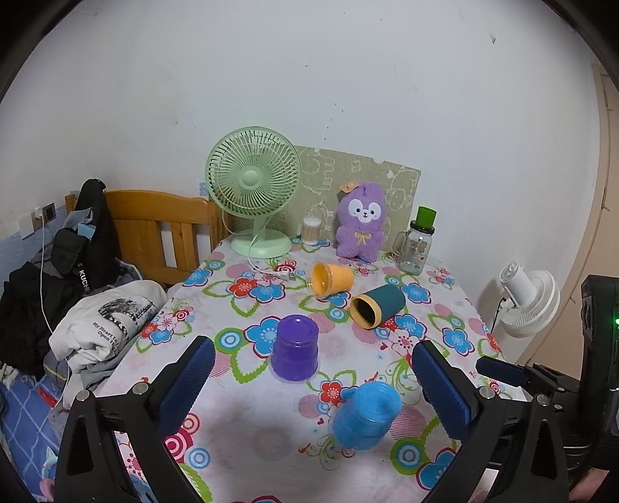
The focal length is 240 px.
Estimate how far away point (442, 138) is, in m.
0.563
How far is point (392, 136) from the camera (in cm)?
58.2
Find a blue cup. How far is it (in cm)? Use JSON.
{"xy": [366, 416], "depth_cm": 19.3}
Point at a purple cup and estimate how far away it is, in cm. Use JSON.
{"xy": [295, 348], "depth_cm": 27.9}
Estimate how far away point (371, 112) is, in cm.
55.3
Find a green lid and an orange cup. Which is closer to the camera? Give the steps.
Green lid: at (425, 217), depth ≈ 56.3 cm
Orange cup: at (332, 279), depth ≈ 45.6 cm
Compare the depths: 45.6 < 56.3
Closer: orange cup
